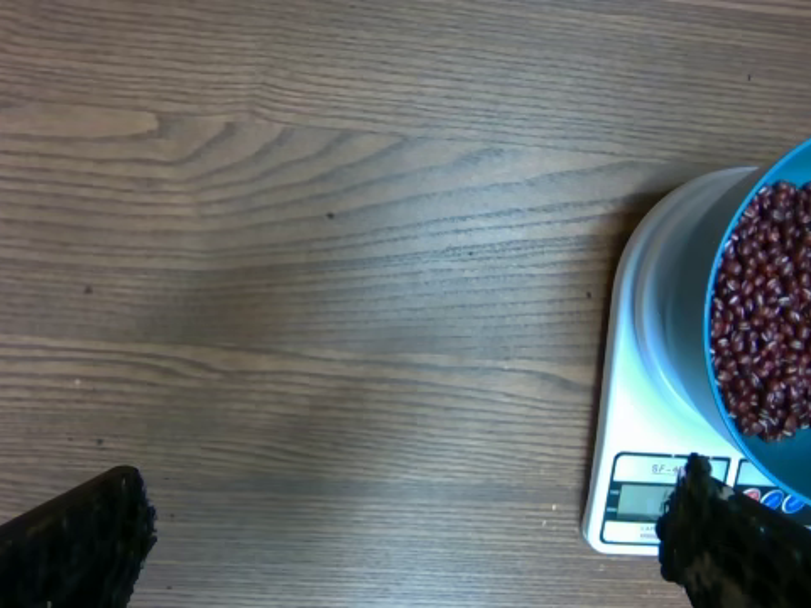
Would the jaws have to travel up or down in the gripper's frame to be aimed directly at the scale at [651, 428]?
Down
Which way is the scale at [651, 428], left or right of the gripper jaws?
Right
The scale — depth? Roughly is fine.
30 centimetres
